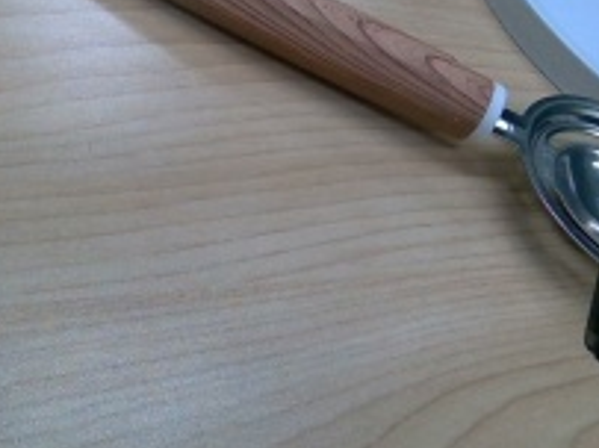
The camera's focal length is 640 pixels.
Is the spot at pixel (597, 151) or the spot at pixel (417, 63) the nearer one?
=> the spot at pixel (417, 63)
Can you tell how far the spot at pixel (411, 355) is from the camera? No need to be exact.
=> approximately 139 millimetres
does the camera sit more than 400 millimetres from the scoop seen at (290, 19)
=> no
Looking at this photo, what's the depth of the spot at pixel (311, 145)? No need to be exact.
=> approximately 164 millimetres
